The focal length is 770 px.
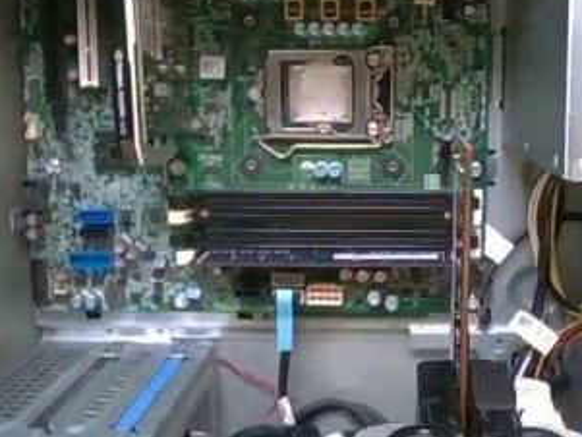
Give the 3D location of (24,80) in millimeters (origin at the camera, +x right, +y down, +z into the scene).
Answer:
(-138, -73, 419)

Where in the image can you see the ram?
[463,271]

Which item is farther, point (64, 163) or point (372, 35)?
point (64, 163)

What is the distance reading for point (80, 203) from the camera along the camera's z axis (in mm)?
428

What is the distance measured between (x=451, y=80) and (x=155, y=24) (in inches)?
5.91

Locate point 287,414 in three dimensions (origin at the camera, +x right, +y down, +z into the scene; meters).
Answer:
(-0.001, 0.105, 0.418)

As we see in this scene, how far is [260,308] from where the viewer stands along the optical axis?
42.7 cm

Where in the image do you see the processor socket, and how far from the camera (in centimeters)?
(316,91), 39.6 centimeters

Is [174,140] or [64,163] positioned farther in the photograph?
[64,163]

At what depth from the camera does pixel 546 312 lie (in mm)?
410

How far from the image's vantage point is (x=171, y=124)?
374 millimetres

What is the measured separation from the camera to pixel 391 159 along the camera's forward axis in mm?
403

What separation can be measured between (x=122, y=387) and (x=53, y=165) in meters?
0.13

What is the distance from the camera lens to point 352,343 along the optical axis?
44.1 centimetres

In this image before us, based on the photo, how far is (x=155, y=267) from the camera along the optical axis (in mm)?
429

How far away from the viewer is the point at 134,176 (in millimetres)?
421

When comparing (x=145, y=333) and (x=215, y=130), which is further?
(x=145, y=333)

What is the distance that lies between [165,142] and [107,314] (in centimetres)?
12.0

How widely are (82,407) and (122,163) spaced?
0.13m
